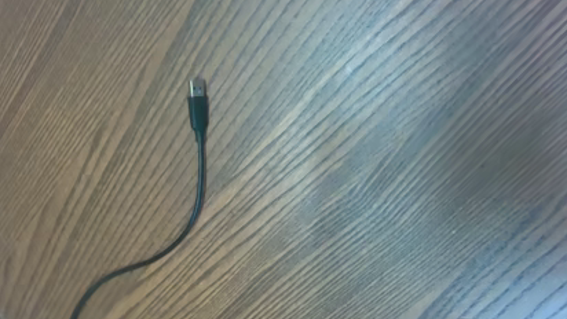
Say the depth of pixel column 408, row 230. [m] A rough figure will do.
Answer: 0.33 metres
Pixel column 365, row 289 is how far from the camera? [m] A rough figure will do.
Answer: 0.34 metres
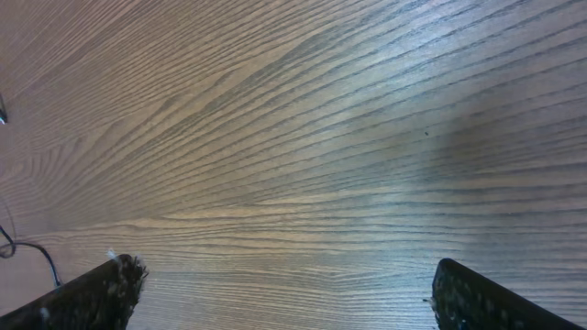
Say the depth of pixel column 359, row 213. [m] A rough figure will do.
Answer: 0.24 metres
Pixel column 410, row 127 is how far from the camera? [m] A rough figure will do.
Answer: 0.20 metres
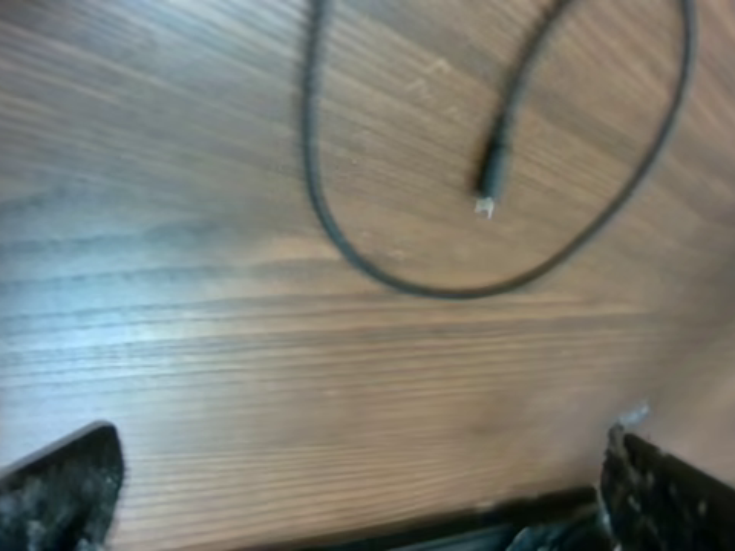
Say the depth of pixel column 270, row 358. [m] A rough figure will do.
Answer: 0.23 metres
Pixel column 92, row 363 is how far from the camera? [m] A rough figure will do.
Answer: 0.19 metres
